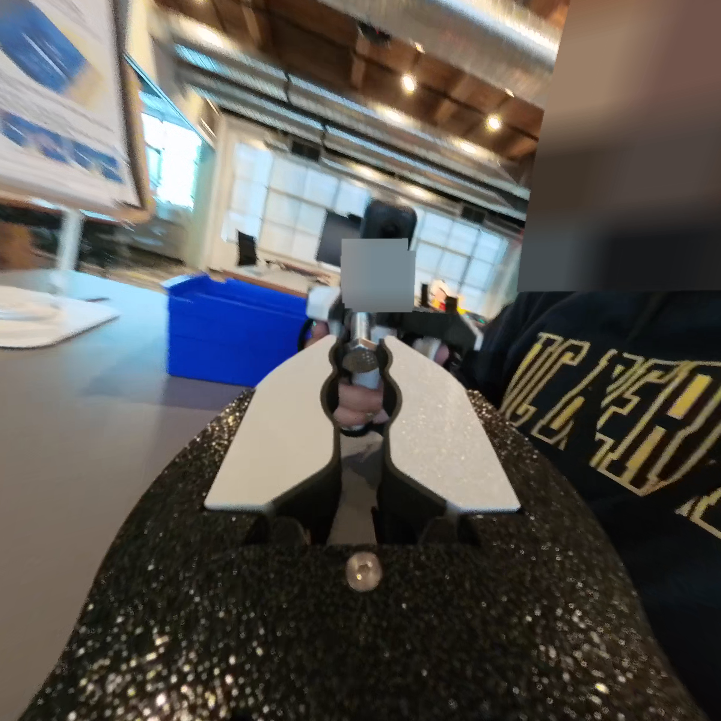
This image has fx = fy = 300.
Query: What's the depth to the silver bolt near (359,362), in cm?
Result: 12.9 cm
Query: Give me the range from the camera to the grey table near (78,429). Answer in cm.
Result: 23.4 cm
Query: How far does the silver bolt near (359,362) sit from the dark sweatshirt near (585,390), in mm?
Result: 188 mm
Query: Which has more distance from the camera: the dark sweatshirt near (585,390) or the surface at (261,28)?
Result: the surface at (261,28)
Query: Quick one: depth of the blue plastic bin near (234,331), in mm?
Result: 347 mm
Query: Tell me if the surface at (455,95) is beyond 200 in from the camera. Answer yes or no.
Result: no
